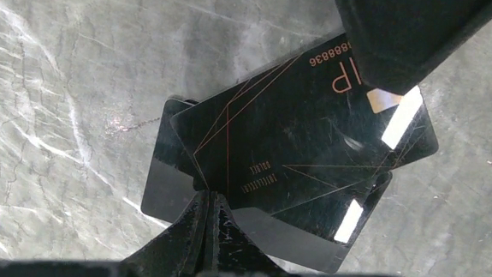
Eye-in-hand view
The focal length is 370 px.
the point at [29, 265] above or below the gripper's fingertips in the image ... below
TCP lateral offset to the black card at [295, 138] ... right: 0.031 metres
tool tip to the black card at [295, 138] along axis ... 0.012 metres
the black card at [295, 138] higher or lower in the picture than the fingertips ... higher
